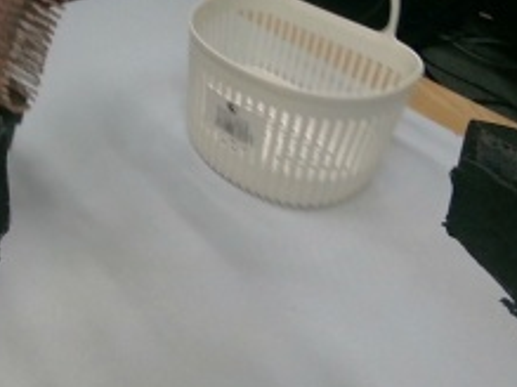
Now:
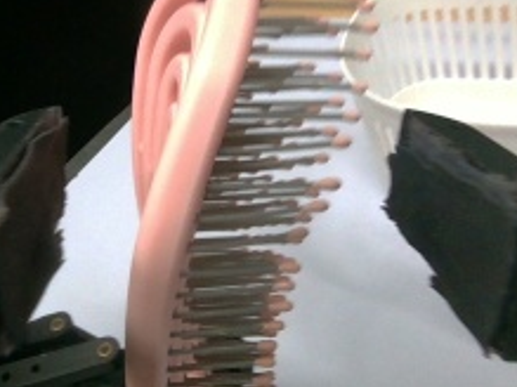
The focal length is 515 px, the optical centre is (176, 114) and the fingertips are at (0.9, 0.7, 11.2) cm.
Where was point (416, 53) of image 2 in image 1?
[247, 43]
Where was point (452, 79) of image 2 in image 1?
[261, 70]
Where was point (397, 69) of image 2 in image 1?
[237, 54]
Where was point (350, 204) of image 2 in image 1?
[160, 118]
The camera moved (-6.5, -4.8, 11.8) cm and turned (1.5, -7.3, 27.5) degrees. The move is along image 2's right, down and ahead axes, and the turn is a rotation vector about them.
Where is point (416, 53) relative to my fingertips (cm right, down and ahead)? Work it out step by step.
Same point in image 1: (247, 43)
Lens distortion: small
With the camera's turn undone = (247, 43) rotated by (-1.5, 7.3, -27.5) degrees = (274, 14)
Shift in x = 274 − 416 = -142 px
Pixels from centre = 274 − 176 = 98 px
Depth = (focal length × move right − pixels from centre × move ahead) ÷ shift = (515 × (-6.5) − 98 × 11.8) ÷ (-142) = (-3347.5 − 1156.4) ÷ (-142) = -4503.9 ÷ (-142) = 31.7 cm
Right of the camera = (x − centre x) × depth ÷ focal length = (416 − 176) × 31.7 ÷ 515 = 14.8 cm
Down from the camera = (y − centre y) × depth ÷ focal length = (53 − 114) × 31.7 ÷ 515 = -3.8 cm
From the fingertips = (right, down, depth) − fingertips = (14.8, -3.8, 31.7) − (0.9, 0.7, 11.2) = (13.9, -4.5, 20.5) cm
Would closing now pinch that exact spot? no
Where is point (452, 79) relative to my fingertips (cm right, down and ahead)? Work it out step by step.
Same point in image 1: (261, 70)
Lens distortion: small
With the camera's turn undone = (261, 70) rotated by (-1.5, 7.3, -27.5) degrees = (299, 31)
Shift in x = 299 − 452 = -153 px
Pixels from centre = 299 − 176 = 123 px
Depth = (focal length × move right − pixels from centre × move ahead) ÷ shift = (515 × (-6.5) − 123 × 11.8) ÷ (-153) = (-3347.5 − 1451.4) ÷ (-153) = -4798.9 ÷ (-153) = 31.4 cm
Right of the camera = (x − centre x) × depth ÷ focal length = (452 − 176) × 31.4 ÷ 515 = 16.8 cm
Down from the camera = (y − centre y) × depth ÷ focal length = (79 − 114) × 31.4 ÷ 515 = -2.1 cm
From the fingertips = (right, down, depth) − fingertips = (16.8, -2.1, 31.4) − (0.9, 0.7, 11.2) = (15.9, -2.8, 20.2) cm
Would closing now pinch that exact spot? no
